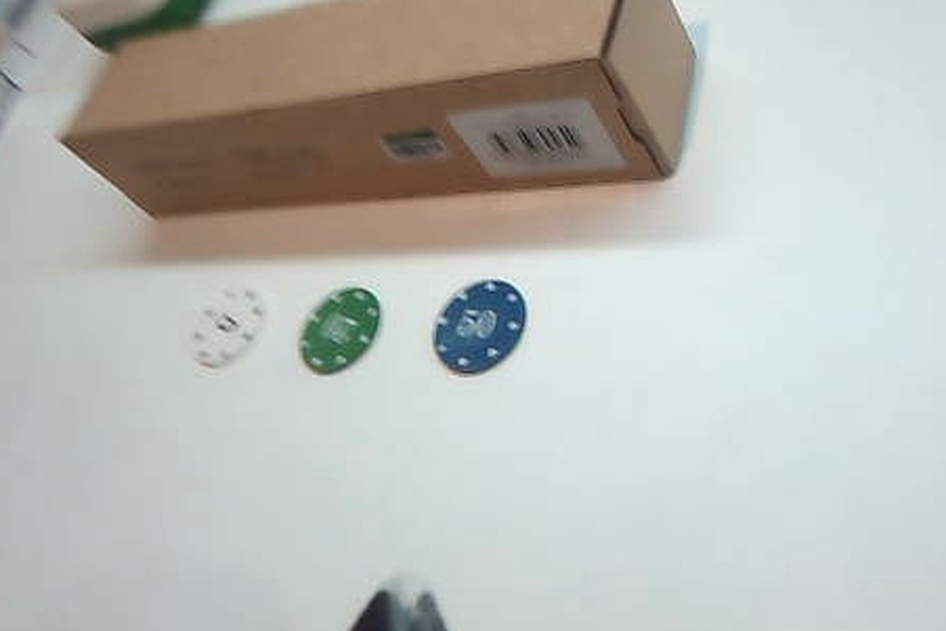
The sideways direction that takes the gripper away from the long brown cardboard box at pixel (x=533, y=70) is left.
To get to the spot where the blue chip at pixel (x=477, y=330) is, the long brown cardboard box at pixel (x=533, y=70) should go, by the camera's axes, 20 mm to the left, 93 mm down and 29 mm forward.
